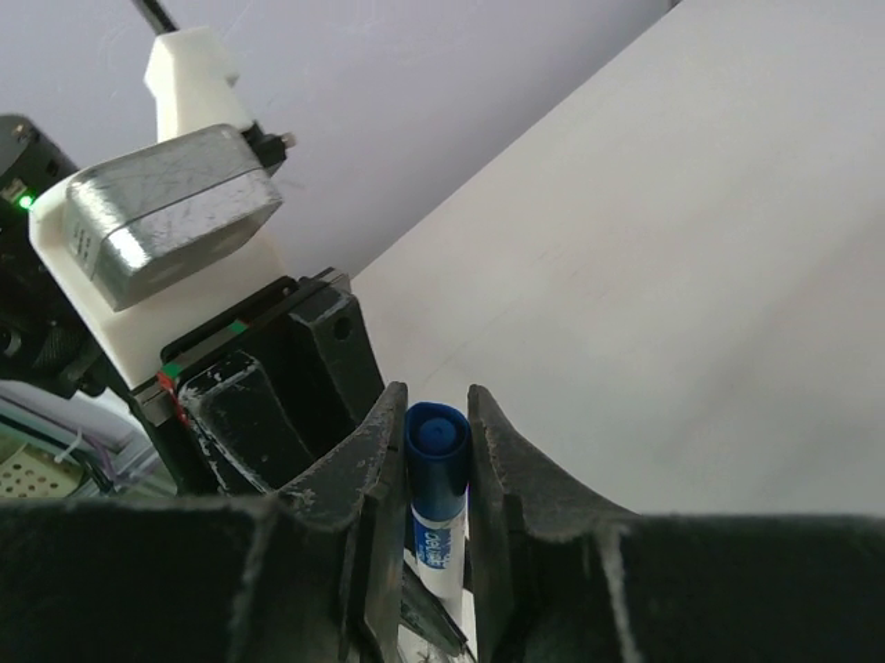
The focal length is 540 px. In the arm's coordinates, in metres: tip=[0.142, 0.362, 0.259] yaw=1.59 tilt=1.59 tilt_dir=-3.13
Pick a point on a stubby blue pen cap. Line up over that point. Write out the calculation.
Stubby blue pen cap: at (437, 428)
Going straight down, the gripper lands at: (643, 597)
Error right in the picture ≈ 0.008 m (measured in the arm's xy plane; from this camera angle, the point appears left of the landing spot)
Error up in the picture ≈ -0.021 m (measured in the arm's xy plane; from this camera angle, the point appears above the landing spot)
Picture right, in the arm's axes = (cos(yaw), sin(yaw)) = (cos(1.59), sin(1.59)) = (-0.019, 1.000)
Picture up, in the arm's axes = (-sin(yaw), cos(yaw)) = (-1.000, -0.019)
Move = error right * picture right + error up * picture up = 0.008 * (-0.019, 1.000) + (-0.021) * (-1.000, -0.019) = (0.021, 0.008) m
Goal = tip + move = (0.142, 0.362) + (0.021, 0.008) = (0.163, 0.370) m
Length of the move = sqrt(0.021^2 + 0.008^2) = 0.022 m
Lined up already (within 0.02 m)? 0.022 >= 0.02, so no
